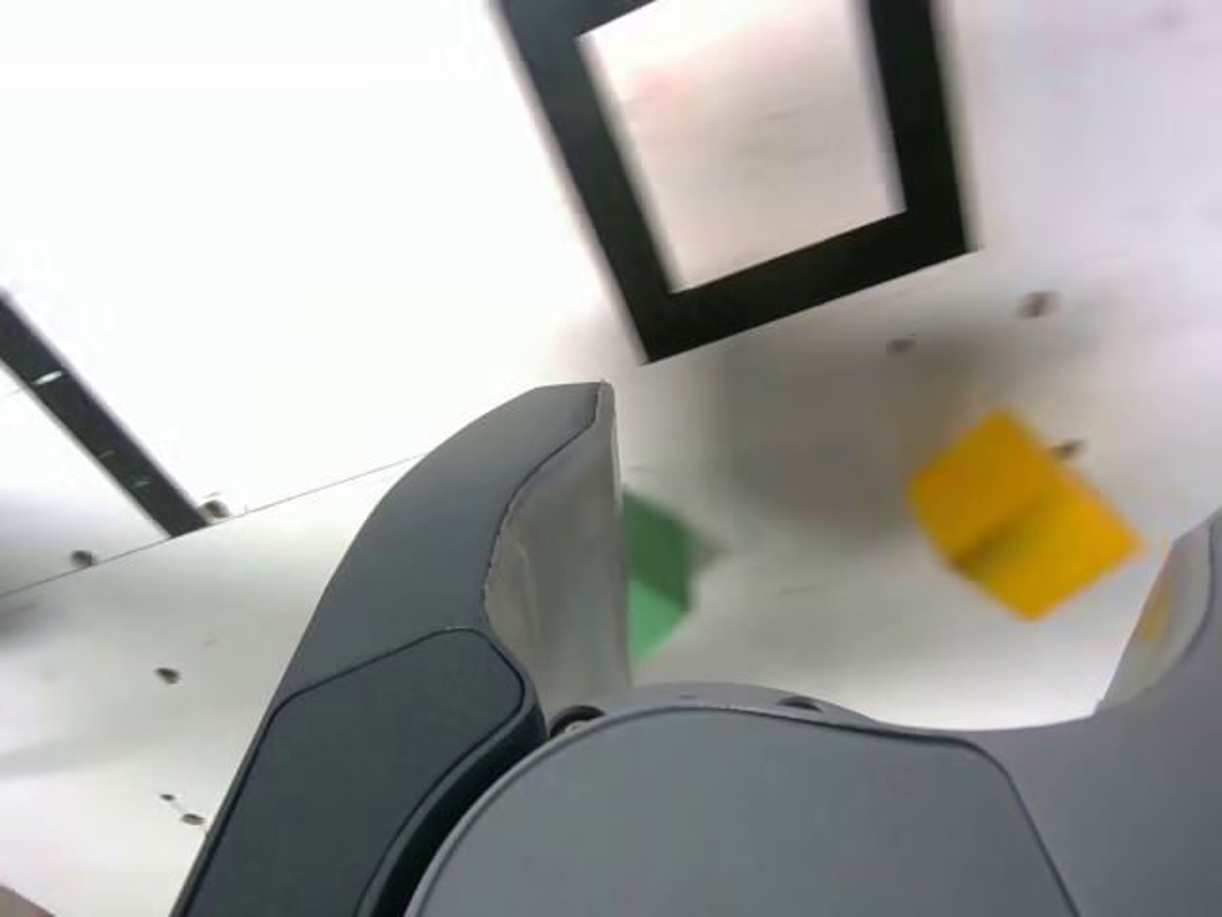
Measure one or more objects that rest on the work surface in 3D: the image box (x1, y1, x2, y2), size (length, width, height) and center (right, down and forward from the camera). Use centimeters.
yellow cube: [907, 413, 1142, 619]; [4.2, 3.3, 4.6]; [12.0, 1.5, 22.5] cm

